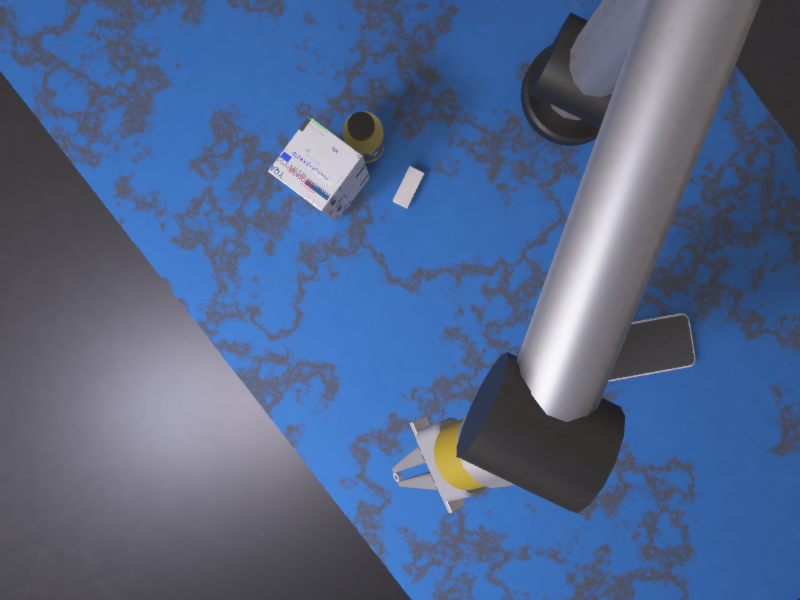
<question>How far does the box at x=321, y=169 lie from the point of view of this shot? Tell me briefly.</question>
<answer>780 millimetres.</answer>
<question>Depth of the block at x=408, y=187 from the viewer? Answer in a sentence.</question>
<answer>The block at x=408, y=187 sits about 955 millimetres away.</answer>
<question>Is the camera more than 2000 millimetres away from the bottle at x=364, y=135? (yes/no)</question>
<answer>no</answer>
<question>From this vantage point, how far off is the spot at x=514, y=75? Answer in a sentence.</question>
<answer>I'd say 963 millimetres.</answer>
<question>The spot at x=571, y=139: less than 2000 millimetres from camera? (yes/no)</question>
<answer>yes</answer>
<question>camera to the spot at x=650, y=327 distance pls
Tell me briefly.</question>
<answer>968 millimetres or so.</answer>
